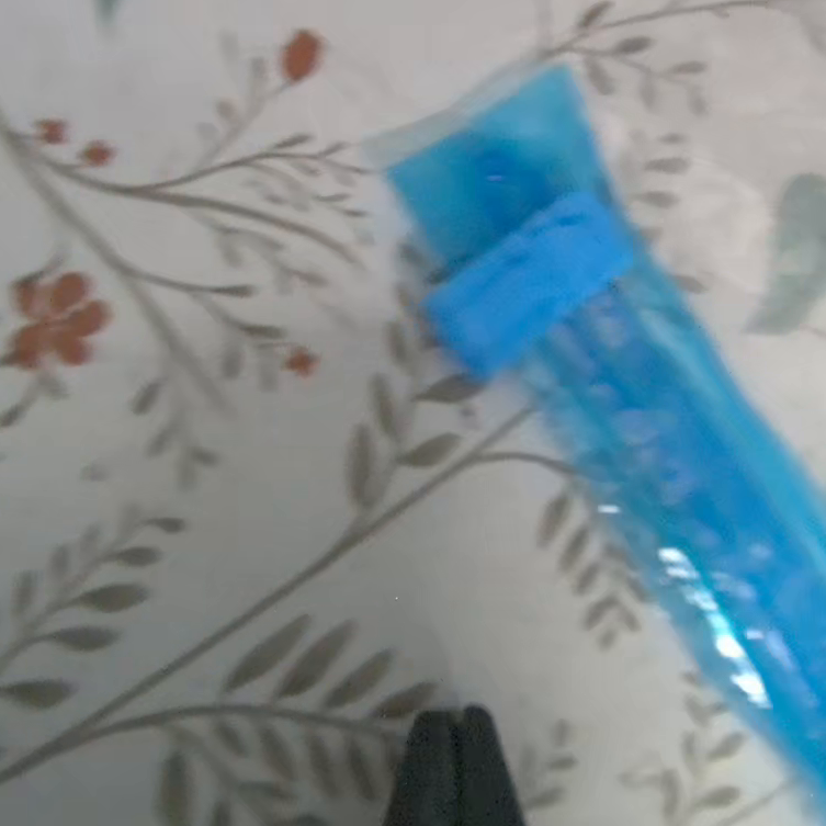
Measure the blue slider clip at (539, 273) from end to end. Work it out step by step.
True size ≈ 3.1 cm
Opposite edges: (446, 348), (614, 213)
Size in the image = √((614 - 446)² + (348 - 213)²) = 216 px
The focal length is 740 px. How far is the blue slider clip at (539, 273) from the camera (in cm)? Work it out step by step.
Depth = focal length × true size / size in the image = 740 × 3.1 / 216 = 10.6 cm
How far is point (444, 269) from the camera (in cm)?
11.0
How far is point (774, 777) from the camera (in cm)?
10.5
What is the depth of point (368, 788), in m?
0.096
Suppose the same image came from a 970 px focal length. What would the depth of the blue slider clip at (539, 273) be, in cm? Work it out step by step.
Depth = focal length × true size / size in the image = 970 × 3.1 / 216 = 13.9 cm
